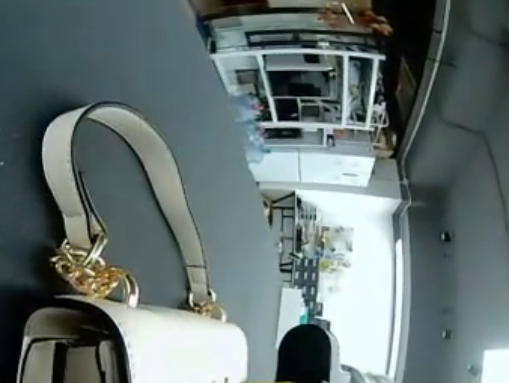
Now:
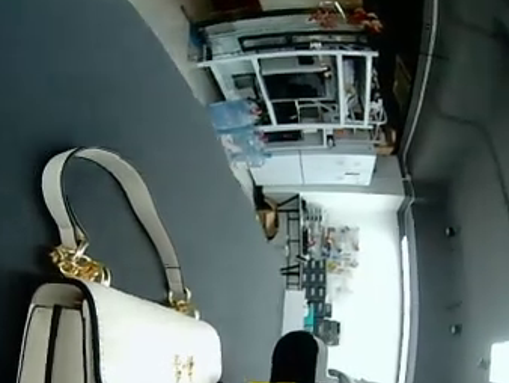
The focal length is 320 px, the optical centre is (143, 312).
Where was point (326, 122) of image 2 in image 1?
[327, 122]
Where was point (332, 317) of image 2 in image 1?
[322, 316]
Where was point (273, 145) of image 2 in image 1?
[272, 141]
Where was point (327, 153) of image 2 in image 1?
[326, 152]
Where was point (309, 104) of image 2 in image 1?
[311, 103]
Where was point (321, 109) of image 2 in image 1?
[323, 108]
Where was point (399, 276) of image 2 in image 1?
[392, 279]
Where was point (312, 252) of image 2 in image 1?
[305, 250]
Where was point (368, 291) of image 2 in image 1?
[360, 292]
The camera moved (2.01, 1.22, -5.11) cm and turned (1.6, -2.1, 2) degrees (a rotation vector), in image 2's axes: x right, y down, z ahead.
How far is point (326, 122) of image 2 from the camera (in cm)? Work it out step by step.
Same point in image 1: (327, 122)
Lens distortion: too large to triangulate
Estimated depth ≈ 310.4 cm
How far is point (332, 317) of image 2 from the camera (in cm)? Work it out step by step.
Same point in image 1: (322, 316)
Lens distortion: too large to triangulate
Estimated depth ≈ 484.2 cm
